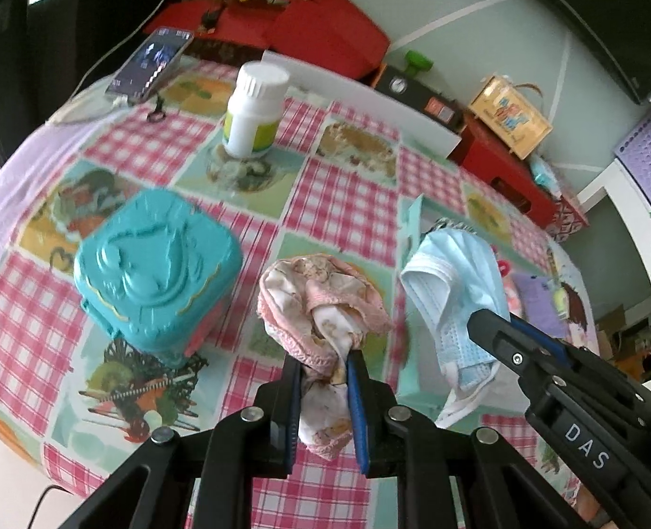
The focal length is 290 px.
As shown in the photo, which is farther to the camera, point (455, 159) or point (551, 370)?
point (455, 159)

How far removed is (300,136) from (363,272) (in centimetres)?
20.6

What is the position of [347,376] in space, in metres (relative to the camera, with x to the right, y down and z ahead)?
(0.009, 0.043, 0.106)

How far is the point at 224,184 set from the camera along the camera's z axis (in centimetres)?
27.3

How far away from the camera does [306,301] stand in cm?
11.9

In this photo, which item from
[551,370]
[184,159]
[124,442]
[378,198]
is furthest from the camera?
[378,198]

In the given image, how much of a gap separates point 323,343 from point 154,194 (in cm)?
12.5

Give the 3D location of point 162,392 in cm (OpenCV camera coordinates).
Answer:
(-11.3, 8.7, 16.3)

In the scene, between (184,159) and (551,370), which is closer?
(551,370)

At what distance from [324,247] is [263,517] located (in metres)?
0.232

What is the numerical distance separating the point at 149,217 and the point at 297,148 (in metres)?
0.244

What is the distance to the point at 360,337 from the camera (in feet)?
0.384

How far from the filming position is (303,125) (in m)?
0.369

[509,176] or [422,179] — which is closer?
[422,179]

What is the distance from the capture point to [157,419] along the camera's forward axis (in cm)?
15.1

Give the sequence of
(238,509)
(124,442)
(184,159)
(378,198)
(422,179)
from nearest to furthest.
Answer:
(238,509), (124,442), (184,159), (378,198), (422,179)

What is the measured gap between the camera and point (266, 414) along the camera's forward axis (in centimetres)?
7.8

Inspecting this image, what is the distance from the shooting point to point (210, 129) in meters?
0.309

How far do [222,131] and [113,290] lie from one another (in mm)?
270

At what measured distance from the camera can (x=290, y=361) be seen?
10.7cm

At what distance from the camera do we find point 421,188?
389 mm

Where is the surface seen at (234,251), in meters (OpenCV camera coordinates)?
(-0.047, -0.007, 0.146)

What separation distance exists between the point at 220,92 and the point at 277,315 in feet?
1.279
